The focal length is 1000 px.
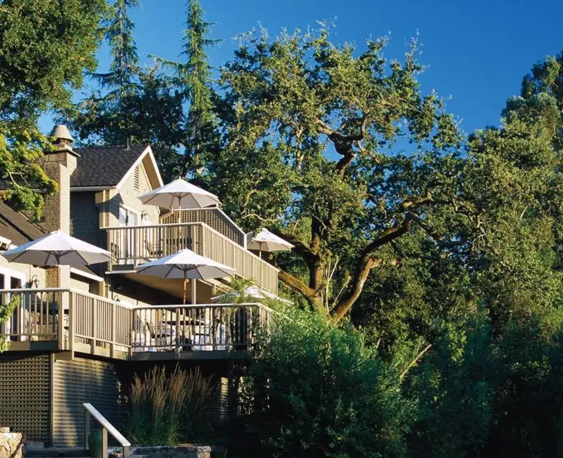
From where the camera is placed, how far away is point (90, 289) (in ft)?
95.8

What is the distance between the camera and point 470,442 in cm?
2461

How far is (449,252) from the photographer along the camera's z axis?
113 feet

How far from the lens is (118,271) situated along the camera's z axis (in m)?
28.7

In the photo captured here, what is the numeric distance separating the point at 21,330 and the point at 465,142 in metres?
17.4

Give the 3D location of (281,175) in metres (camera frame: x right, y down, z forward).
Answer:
(0.00, -1.70, 31.96)

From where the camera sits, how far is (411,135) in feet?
112

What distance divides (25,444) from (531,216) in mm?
26516

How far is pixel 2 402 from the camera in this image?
22.5 meters

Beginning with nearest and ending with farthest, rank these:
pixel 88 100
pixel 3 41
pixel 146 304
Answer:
pixel 3 41 < pixel 146 304 < pixel 88 100

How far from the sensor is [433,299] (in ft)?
119

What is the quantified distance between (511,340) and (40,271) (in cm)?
1330

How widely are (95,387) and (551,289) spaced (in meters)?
17.4

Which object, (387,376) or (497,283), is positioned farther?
(497,283)

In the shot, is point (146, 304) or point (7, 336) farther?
point (146, 304)

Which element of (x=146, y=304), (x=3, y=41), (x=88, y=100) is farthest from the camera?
(x=88, y=100)

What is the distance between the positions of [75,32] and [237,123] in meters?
8.35

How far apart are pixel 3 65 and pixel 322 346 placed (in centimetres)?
1171

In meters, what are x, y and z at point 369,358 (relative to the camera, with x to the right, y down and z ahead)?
(1.90, 2.81, 21.49)

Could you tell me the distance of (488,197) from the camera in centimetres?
3285

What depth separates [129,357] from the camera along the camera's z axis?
25036mm

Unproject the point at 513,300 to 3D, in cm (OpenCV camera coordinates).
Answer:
(811, 250, 3445)

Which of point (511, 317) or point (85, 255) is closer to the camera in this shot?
point (85, 255)
